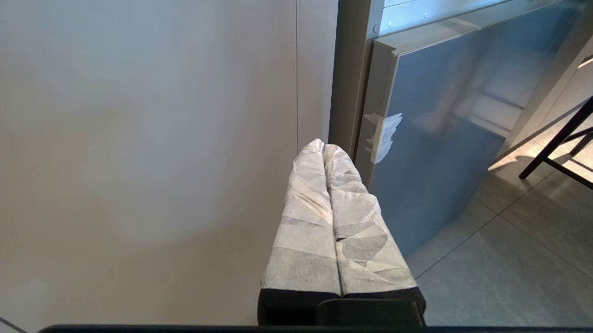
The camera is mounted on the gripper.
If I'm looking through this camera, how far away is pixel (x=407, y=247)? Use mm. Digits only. 975
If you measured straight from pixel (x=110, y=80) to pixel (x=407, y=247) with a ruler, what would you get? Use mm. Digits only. 940
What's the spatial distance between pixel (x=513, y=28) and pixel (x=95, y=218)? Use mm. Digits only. 716
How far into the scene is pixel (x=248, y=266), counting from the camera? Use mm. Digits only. 639
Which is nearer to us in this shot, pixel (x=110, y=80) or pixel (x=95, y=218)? pixel (x=110, y=80)
